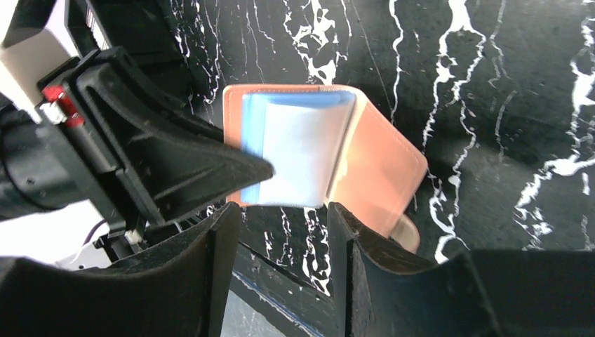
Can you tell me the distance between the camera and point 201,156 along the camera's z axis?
0.609 feet

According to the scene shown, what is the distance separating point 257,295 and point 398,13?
16.44 inches

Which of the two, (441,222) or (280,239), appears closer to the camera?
(441,222)

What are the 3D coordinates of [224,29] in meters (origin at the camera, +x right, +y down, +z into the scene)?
(-0.075, -0.144, 0.306)

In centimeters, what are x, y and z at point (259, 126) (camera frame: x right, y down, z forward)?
(-2.3, -2.7, 18.2)

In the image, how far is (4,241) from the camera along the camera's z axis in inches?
25.28

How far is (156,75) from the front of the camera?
345 mm

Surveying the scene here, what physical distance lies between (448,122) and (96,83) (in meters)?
0.197

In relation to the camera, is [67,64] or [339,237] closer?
[339,237]

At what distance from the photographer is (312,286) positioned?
36.3 cm

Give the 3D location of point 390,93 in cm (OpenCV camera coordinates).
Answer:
(6.4, -5.4, 21.0)

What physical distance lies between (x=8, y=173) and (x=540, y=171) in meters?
0.290

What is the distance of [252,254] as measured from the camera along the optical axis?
0.436 metres

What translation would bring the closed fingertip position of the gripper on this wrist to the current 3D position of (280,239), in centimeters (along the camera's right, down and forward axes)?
(-1.4, 6.5, 22.0)

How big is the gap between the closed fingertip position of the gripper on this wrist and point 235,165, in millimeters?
58

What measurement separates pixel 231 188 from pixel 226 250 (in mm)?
88

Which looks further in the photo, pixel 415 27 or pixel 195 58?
pixel 195 58

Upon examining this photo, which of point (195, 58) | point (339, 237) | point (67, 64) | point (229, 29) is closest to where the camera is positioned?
point (339, 237)

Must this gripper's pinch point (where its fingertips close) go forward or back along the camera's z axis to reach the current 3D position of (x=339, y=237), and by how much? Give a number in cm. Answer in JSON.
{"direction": "back", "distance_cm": 4.2}

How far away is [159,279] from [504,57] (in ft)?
0.621

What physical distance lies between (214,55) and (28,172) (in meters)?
0.219

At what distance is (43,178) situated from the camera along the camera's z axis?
165mm

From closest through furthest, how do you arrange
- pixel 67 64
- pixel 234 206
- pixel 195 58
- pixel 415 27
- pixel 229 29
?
pixel 234 206 → pixel 67 64 → pixel 415 27 → pixel 229 29 → pixel 195 58

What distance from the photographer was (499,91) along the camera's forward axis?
6.58 inches

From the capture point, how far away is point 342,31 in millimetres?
219

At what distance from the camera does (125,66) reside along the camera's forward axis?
173 millimetres

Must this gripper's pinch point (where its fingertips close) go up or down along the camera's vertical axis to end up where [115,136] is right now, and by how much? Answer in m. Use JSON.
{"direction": "up", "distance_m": 0.036}
